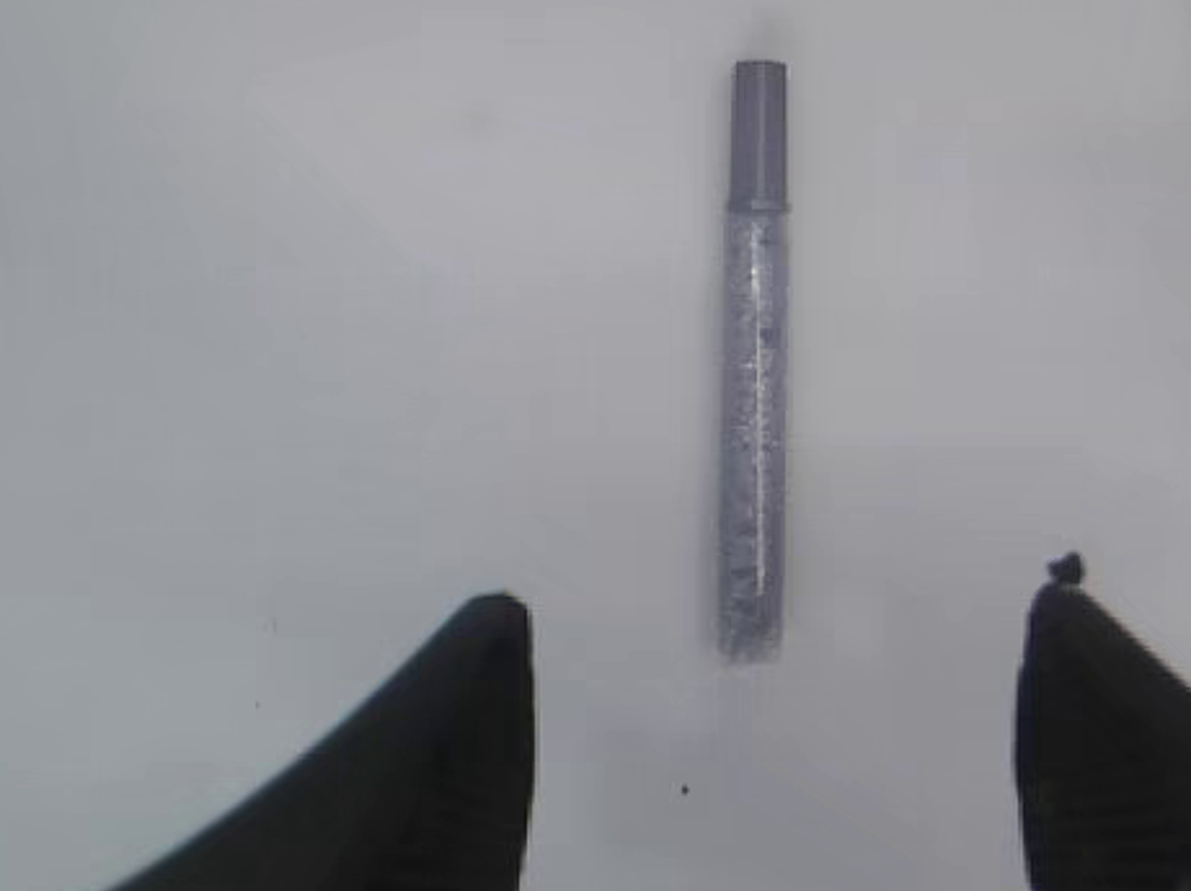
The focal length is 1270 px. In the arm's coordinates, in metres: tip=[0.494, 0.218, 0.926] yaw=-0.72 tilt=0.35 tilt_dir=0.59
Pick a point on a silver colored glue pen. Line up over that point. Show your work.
Silver colored glue pen: at (755, 233)
Spot straight below the gripper: (700, 489)
Gap right in the image ≈ 0.011 m
Gap up in the image ≈ 0.055 m
Image right, in the arm's axes = (cos(yaw), sin(yaw)) = (cos(-0.72), sin(-0.72)) = (0.752, -0.659)
Image up, in the arm's axes = (-sin(yaw), cos(yaw)) = (0.659, 0.752)
Move = gap right * image right + gap up * image up = 0.011 * (0.752, -0.659) + 0.055 * (0.659, 0.752) = (0.045, 0.034) m
New position = tip + move = (0.494, 0.218) + (0.045, 0.034) = (0.539, 0.252) m
Length of the move = sqrt(0.045^2 + 0.034^2) = 0.056 m
Already lined up (within 0.02 m)? 0.056 >= 0.02, so no
